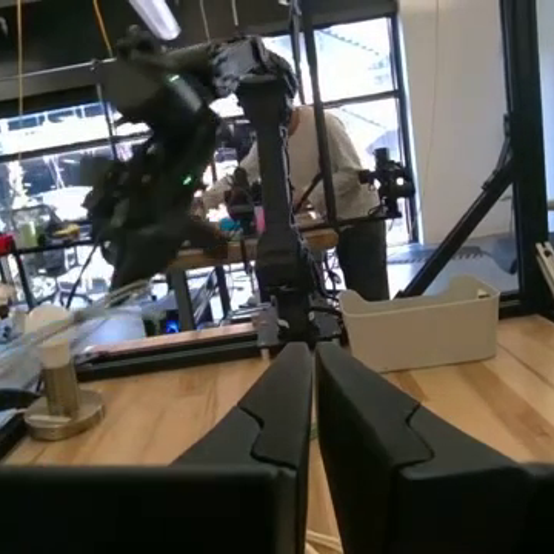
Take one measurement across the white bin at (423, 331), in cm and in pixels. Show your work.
True size ≈ 18.3 cm
Edge pixels: (348, 334), (497, 314)
Size in the image = √((497 − 348)² + (334 − 314)²) = 150 px
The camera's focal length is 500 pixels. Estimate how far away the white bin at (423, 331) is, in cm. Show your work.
Depth = focal length × true size / size in the image = 500 × 18.3 / 150 = 61.0 cm
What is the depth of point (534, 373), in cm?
56.8
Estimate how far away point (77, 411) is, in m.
0.62
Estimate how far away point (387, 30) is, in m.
3.86
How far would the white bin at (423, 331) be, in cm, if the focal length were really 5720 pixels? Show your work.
Depth = focal length × true size / size in the image = 5720 × 18.3 / 150 = 697.8 cm
